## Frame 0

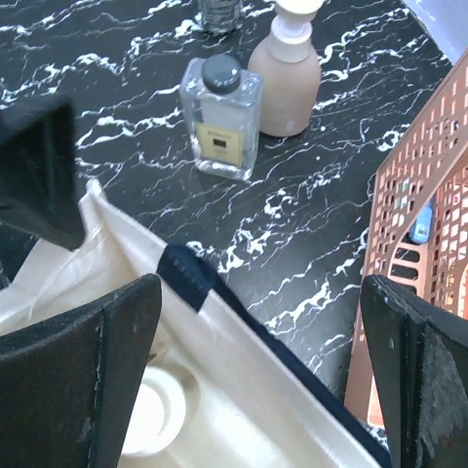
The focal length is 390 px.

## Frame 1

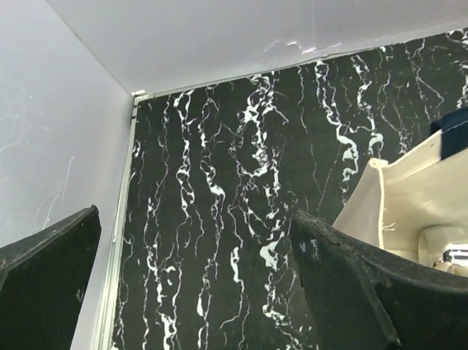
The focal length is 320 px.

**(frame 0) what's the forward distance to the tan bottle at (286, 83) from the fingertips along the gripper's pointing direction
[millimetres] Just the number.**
322

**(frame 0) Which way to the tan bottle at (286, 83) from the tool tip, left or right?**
right

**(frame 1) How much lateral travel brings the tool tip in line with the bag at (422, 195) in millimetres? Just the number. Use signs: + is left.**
-212

